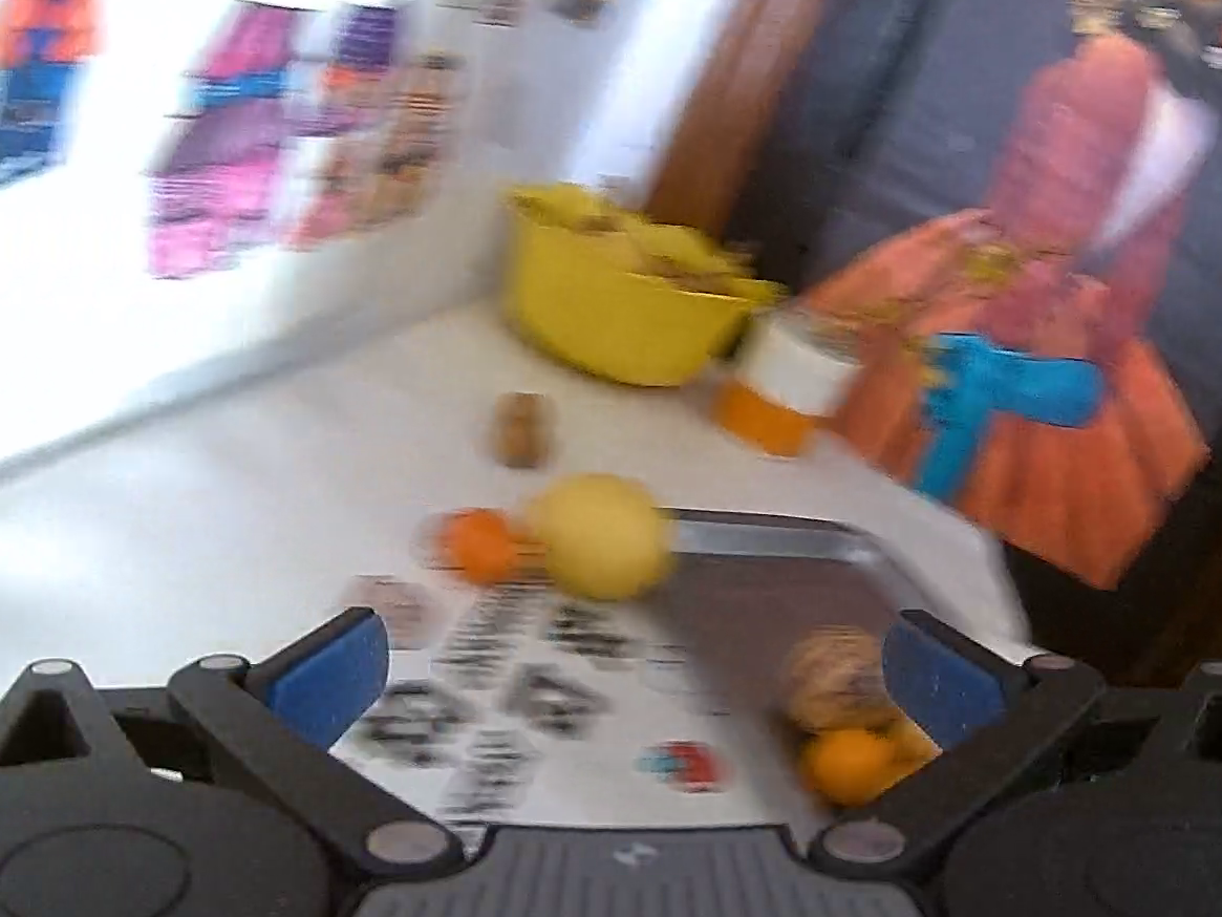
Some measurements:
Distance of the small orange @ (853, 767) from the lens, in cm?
roughly 26.4cm
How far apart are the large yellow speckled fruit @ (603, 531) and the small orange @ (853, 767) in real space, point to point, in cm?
roughly 13.8cm
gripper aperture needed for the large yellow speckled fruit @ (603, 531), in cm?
roughly 5.5cm
